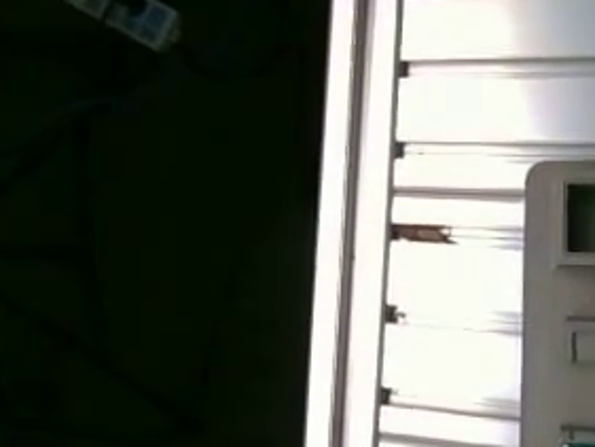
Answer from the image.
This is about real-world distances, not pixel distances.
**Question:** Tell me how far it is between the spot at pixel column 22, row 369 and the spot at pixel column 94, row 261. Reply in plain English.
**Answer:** The spot at pixel column 22, row 369 and the spot at pixel column 94, row 261 are 23.4 cm apart.

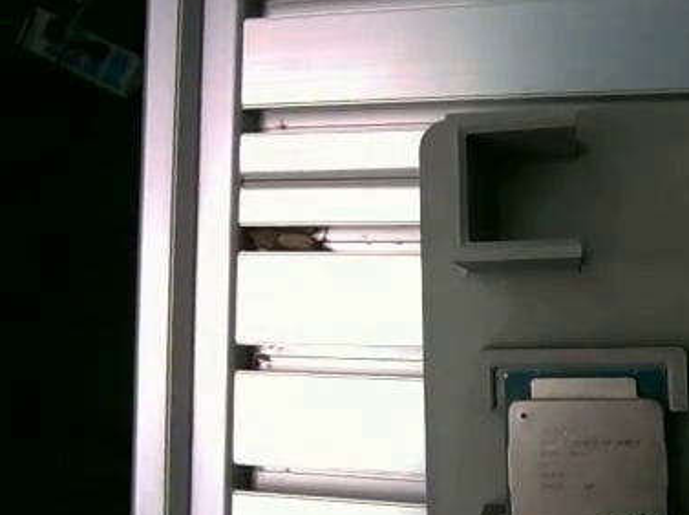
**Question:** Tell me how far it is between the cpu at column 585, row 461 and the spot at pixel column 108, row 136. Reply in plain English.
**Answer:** The cpu at column 585, row 461 and the spot at pixel column 108, row 136 are 121.5 cm apart.

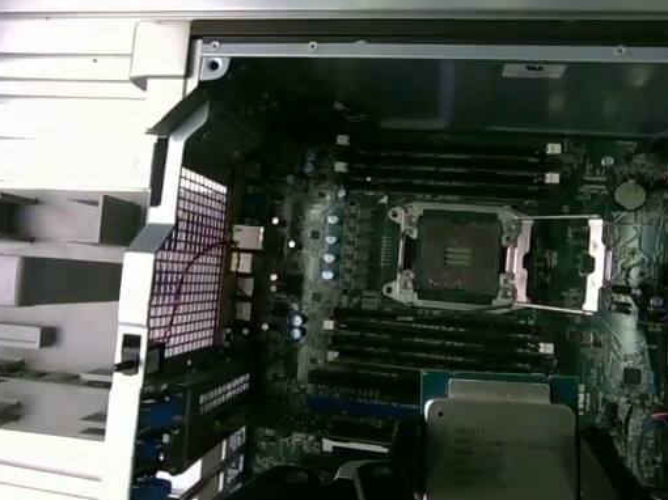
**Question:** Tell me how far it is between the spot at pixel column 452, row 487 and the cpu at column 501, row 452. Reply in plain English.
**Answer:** The spot at pixel column 452, row 487 and the cpu at column 501, row 452 are 1.7 cm apart.

